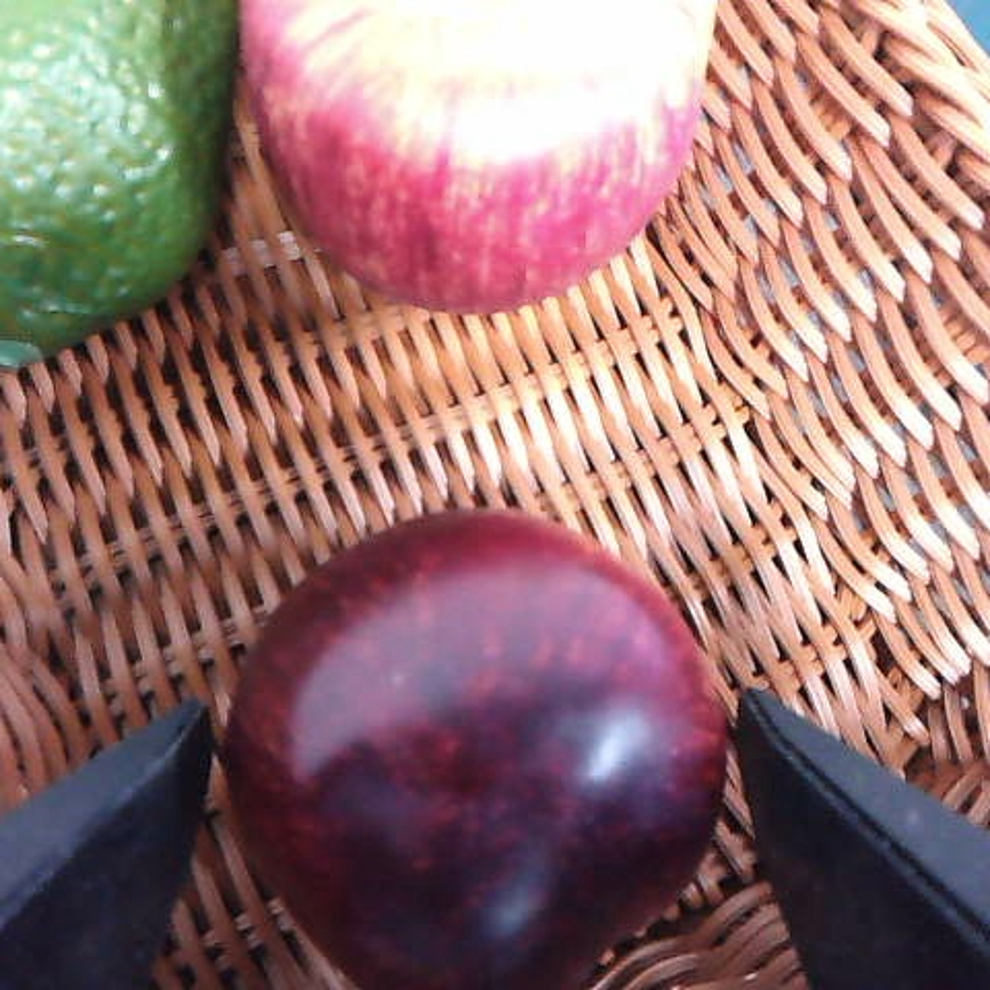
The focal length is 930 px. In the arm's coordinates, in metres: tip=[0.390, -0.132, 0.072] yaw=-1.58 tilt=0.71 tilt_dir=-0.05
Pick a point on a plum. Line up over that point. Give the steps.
Plum: at (475, 755)
Going straight down, the gripper lands at: (485, 721)
Offset right in the image ≈ -0.002 m
Offset up in the image ≈ -0.007 m
Image right, in the arm's axes = (cos(yaw), sin(yaw)) = (cos(-1.58), sin(-1.58)) = (-0.009, -1.000)
Image up, in the arm's axes = (-sin(yaw), cos(yaw)) = (1.000, -0.009)
Move = offset right × image right + offset up × image up = -0.002 × (-0.009, -1.000) + (-0.007) × (1.000, -0.009) = (-0.007, 0.002) m
New position = tip + move = (0.390, -0.132) + (-0.007, 0.002) = (0.383, -0.130) m
Length of the move = √((-0.007)² + 0.002²) = 0.007 m
Lined up to begin with (within 0.02 m)? 0.007 < 0.02, so yes
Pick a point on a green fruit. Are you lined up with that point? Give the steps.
Green fruit: at (19, 157)
Going straight down, the gripper lands at: (485, 721)
Offset right in the image ≈ -0.063 m
Offset up in the image ≈ 0.071 m
Image right, in the arm's axes = (cos(yaw), sin(yaw)) = (cos(-1.58), sin(-1.58)) = (-0.009, -1.000)
Image up, in the arm's axes = (-sin(yaw), cos(yaw)) = (1.000, -0.009)
Move = offset right × image right + offset up × image up = -0.063 × (-0.009, -1.000) + 0.071 × (1.000, -0.009) = (0.072, 0.062) m
New position = tip + move = (0.390, -0.132) + (0.072, 0.062) = (0.462, -0.070) m
Length of the move = √(0.072² + 0.062²) = 0.095 m
Lined up (within 0.02 m)? 0.095 ≥ 0.02, so no
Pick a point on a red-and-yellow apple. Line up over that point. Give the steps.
Red-and-yellow apple: at (463, 143)
Going straight down, the gripper lands at: (485, 721)
Offset right in the image ≈ -0.004 m
Offset up in the image ≈ 0.067 m
Image right, in the arm's axes = (cos(yaw), sin(yaw)) = (cos(-1.58), sin(-1.58)) = (-0.009, -1.000)
Image up, in the arm's axes = (-sin(yaw), cos(yaw)) = (1.000, -0.009)
Move = offset right × image right + offset up × image up = -0.004 × (-0.009, -1.000) + 0.067 × (1.000, -0.009) = (0.067, 0.003) m
New position = tip + move = (0.390, -0.132) + (0.067, 0.003) = (0.457, -0.129) m
Length of the move = √(0.067² + 0.003²) = 0.067 m
Lined up to begin with (within 0.02 m)? 0.067 ≥ 0.02, so no
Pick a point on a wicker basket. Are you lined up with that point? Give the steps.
Wicker basket: at (793, 415)
Going straight down, the gripper lands at: (485, 721)
Offset right in the image ≈ 0.057 m
Offset up in the image ≈ 0.058 m
Image right, in the arm's axes = (cos(yaw), sin(yaw)) = (cos(-1.58), sin(-1.58)) = (-0.009, -1.000)
Image up, in the arm's axes = (-sin(yaw), cos(yaw)) = (1.000, -0.009)
Move = offset right × image right + offset up × image up = 0.057 × (-0.009, -1.000) + 0.058 × (1.000, -0.009) = (0.057, -0.058) m
New position = tip + move = (0.390, -0.132) + (0.057, -0.058) = (0.447, -0.190) m
Length of the move = √(0.057² + (-0.058)²) = 0.081 m
Lined up (within 0.02 m)? 0.081 ≥ 0.02, so no
